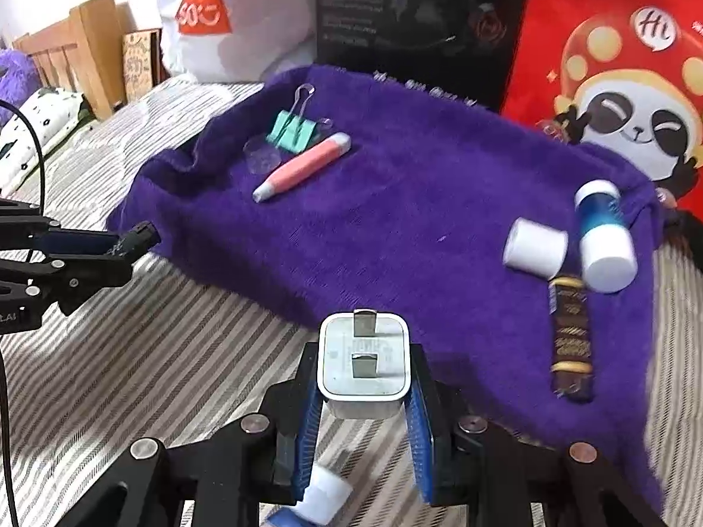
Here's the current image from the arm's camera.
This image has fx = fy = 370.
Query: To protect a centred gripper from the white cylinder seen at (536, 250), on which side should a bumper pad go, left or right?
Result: right
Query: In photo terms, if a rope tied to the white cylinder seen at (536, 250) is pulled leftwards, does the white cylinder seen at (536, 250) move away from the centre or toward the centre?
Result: toward the centre
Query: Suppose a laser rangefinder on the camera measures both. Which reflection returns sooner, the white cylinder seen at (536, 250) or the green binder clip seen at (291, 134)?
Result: the white cylinder
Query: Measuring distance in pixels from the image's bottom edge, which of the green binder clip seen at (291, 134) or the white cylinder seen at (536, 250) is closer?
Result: the white cylinder
